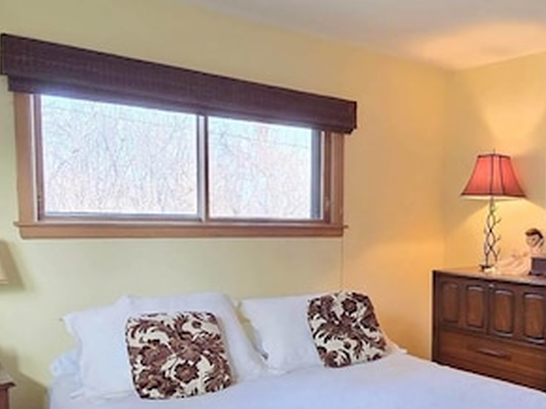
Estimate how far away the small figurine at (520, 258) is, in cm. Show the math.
Edges: (539, 228), (498, 273)
Physical size ≈ 38.7 cm
Apparent size = √((539 - 498)² + (273 - 228)²) = 61 px
Focal length ≈ 570 px
Depth = focal length × physical size / apparent size = 570 × 38.7 / 61 = 361.6 cm
